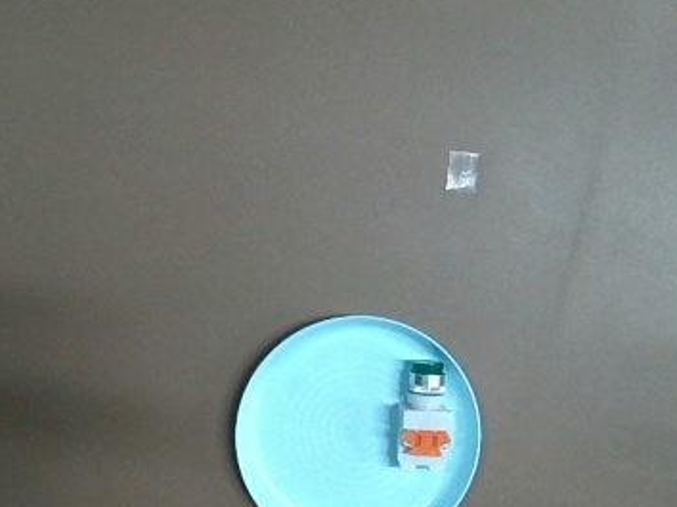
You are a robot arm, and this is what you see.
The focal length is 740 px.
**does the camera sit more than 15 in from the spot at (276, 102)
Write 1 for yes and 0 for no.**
1

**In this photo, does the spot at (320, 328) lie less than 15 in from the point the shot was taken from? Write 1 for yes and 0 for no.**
0

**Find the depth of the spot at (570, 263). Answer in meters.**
Roughly 0.568 m

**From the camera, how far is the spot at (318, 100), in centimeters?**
Roughly 55.8 cm

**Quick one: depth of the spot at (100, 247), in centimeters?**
Roughly 55.2 cm

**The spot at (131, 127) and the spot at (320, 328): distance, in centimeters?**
Roughly 20.5 cm

